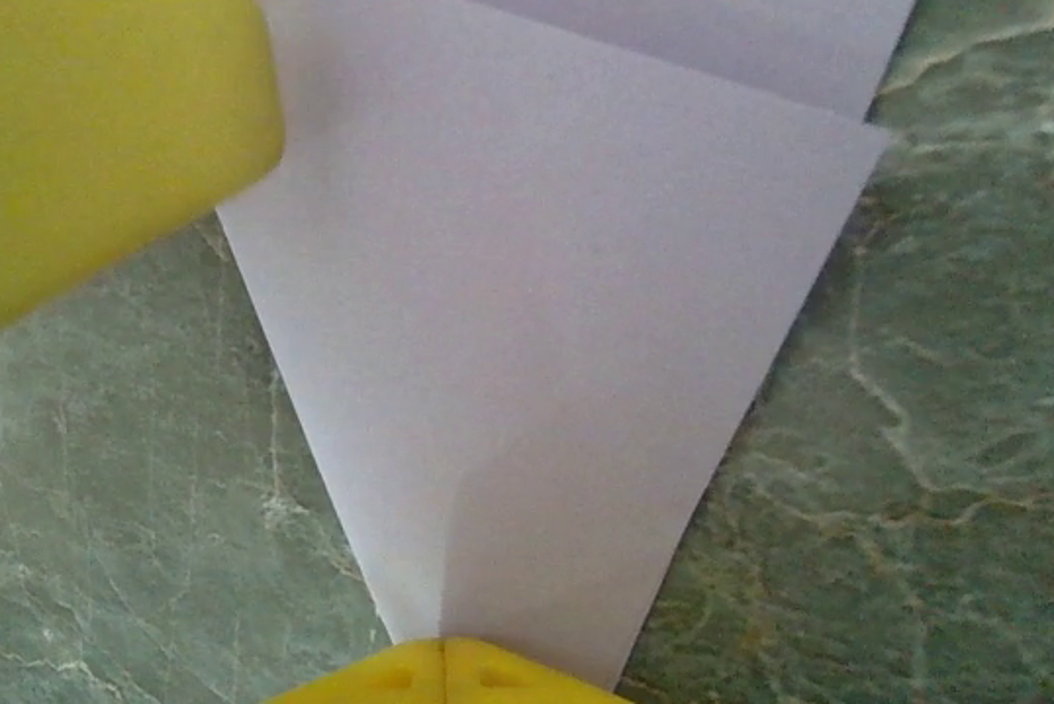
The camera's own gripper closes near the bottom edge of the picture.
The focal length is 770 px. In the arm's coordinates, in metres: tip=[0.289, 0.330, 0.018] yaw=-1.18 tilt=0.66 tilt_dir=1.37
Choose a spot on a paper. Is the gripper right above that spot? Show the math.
Paper: at (531, 248)
Going straight down, the gripper lands at: (458, 672)
Error right in the picture: about 0.011 m
Error up in the picture: about 0.052 m
Picture right, in the arm's axes = (cos(yaw), sin(yaw)) = (cos(-1.18), sin(-1.18)) = (0.381, -0.925)
Picture up, in the arm's axes = (-sin(yaw), cos(yaw)) = (0.925, 0.381)
Move = error right * picture right + error up * picture up = 0.011 * (0.381, -0.925) + 0.052 * (0.925, 0.381) = (0.052, 0.010) m
Goal = tip + move = (0.289, 0.330) + (0.052, 0.010) = (0.341, 0.340) m
Length of the move = sqrt(0.052^2 + 0.010^2) = 0.053 m
Lined up (within 0.02 m)? 0.053 >= 0.02, so no
